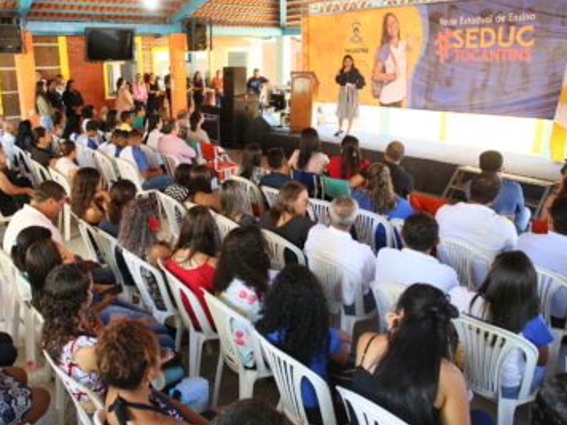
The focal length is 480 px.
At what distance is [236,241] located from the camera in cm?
237

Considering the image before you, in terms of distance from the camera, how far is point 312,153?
197 inches

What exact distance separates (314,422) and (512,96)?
6.40 metres

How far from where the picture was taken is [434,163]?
23.2 feet

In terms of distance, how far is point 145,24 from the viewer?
1165cm

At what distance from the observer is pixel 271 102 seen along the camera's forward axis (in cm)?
1406

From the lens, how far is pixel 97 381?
73.4 inches

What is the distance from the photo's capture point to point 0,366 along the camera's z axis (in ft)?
8.19

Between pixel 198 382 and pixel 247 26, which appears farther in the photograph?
pixel 247 26

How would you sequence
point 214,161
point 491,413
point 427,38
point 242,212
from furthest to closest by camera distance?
point 427,38, point 214,161, point 242,212, point 491,413

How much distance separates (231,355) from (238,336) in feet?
0.70

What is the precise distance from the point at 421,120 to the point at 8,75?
8936mm

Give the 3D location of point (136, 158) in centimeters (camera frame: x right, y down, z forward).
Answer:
(-167, -61, 526)

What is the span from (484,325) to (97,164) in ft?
16.2

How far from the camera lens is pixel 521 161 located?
7.04 m

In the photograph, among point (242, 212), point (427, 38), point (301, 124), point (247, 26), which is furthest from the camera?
point (247, 26)

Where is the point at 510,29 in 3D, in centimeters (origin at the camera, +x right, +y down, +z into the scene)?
(312, -256, 685)

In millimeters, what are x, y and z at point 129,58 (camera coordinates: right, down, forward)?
(-3820, -3836, 11390)

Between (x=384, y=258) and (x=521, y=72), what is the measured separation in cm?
544

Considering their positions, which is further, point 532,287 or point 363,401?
point 532,287

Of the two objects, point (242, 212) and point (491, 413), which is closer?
point (491, 413)

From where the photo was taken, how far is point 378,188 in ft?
12.1

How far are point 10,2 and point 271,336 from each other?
32.9 feet
